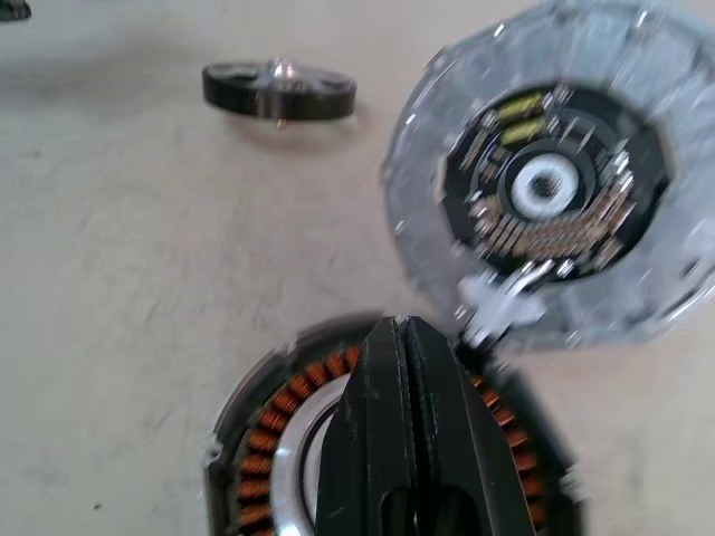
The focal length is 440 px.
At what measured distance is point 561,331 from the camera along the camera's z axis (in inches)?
4.36

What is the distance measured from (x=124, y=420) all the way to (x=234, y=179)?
0.404ft

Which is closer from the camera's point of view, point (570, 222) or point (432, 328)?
point (432, 328)

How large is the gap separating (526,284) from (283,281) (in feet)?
0.306

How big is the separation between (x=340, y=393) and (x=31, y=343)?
0.118 meters

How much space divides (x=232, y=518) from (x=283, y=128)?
0.201 m

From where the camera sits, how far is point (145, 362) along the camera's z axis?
0.150 m

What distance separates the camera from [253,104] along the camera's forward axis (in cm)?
21.2

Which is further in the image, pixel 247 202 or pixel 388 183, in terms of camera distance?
pixel 247 202

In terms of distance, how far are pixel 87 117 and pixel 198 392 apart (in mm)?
205

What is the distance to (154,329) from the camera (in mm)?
159

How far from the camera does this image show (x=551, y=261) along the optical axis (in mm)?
113

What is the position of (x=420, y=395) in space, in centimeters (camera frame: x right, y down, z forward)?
(1.1, 2.2, 7.4)

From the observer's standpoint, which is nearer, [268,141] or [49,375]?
[49,375]

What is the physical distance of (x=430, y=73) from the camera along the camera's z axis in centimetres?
12.4

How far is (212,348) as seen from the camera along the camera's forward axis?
0.504ft

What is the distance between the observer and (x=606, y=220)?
10.6cm

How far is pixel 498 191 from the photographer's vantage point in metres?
0.119

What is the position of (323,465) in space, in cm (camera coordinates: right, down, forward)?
(-0.4, 3.0, 6.6)

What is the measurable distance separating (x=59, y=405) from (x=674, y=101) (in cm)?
18.7

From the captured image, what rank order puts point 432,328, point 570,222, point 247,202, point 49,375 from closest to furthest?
point 432,328 → point 570,222 → point 49,375 → point 247,202

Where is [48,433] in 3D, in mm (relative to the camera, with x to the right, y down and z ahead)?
(-93, 51, 134)

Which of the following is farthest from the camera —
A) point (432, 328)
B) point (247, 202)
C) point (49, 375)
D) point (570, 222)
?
point (247, 202)
